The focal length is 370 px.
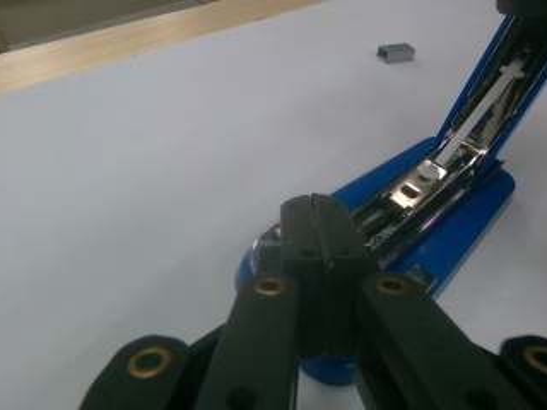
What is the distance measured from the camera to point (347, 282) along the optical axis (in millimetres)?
79

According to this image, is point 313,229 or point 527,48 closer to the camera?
point 313,229

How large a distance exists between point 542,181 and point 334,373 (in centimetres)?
15.4

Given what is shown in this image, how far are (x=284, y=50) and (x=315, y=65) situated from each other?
29 millimetres

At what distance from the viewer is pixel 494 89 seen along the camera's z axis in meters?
0.140

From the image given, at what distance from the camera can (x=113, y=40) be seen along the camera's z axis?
0.311 m

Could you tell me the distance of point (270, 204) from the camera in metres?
0.165

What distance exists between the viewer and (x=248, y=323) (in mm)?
62

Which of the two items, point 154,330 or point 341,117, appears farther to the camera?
point 341,117

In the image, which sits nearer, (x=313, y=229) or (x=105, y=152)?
(x=313, y=229)

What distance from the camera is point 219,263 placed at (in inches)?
5.61

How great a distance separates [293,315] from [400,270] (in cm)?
7.5

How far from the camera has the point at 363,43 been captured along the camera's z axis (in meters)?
0.285

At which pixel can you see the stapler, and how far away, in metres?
(433,204), 0.135 metres

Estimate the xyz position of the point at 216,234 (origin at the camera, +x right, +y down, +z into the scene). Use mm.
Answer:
(-23, 12, 152)

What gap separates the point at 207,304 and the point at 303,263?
63 millimetres

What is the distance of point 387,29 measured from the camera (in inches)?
12.00

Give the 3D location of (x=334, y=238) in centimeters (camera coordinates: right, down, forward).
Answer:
(1.4, 0.8, 8.7)
